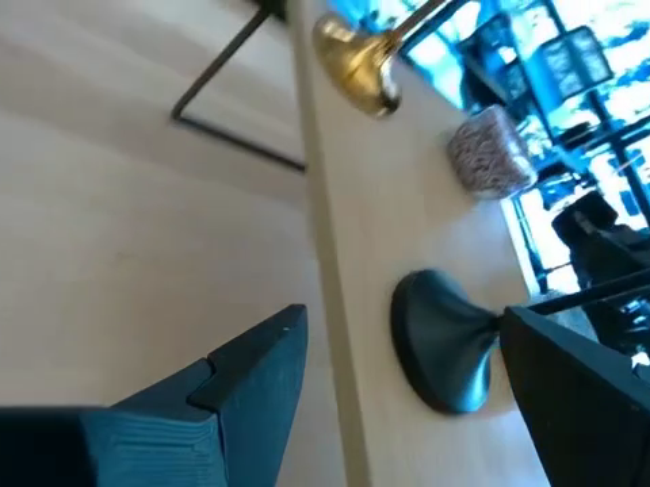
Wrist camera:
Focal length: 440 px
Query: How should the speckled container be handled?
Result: Gently, keeping it upright
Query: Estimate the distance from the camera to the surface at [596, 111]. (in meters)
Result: 3.054 m
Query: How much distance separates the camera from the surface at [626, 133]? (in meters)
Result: 2.897 m
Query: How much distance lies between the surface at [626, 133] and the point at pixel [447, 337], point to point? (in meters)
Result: 3.510 m
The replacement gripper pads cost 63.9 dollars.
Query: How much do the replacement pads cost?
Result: The replacement gripper pads cost 63.9 dollars.
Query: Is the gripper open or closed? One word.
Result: Open
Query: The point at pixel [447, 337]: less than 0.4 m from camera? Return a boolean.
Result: True
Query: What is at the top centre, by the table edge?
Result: It is a shiny gold, flared base with a thin stem.
